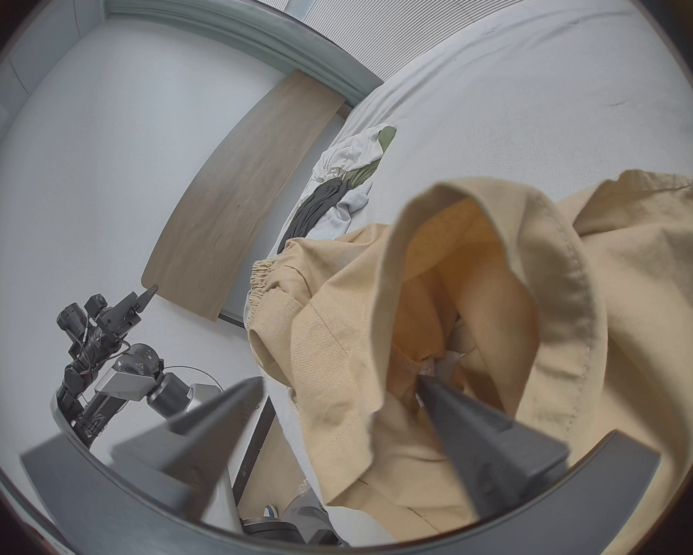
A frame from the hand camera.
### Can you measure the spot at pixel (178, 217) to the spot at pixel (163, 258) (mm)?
They're about 188mm apart.

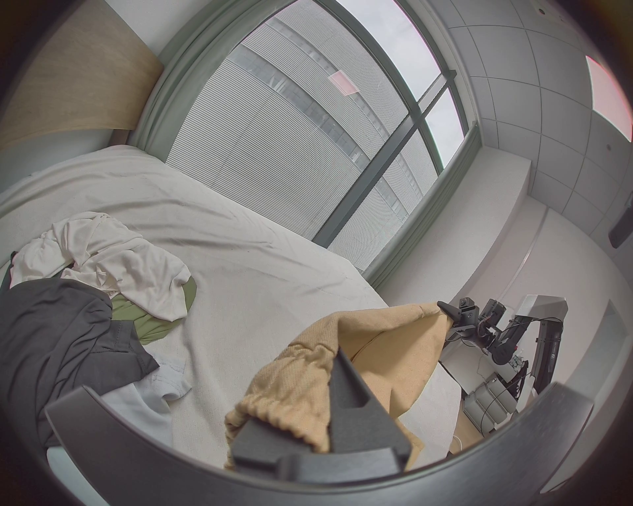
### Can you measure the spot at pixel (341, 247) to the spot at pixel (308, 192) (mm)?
They're about 637mm apart.

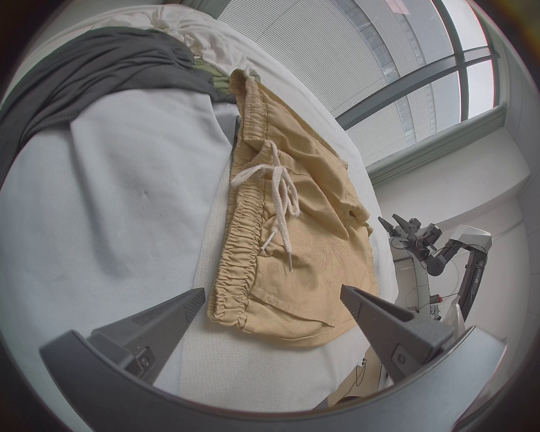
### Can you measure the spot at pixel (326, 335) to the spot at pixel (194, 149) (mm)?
They're about 254mm apart.

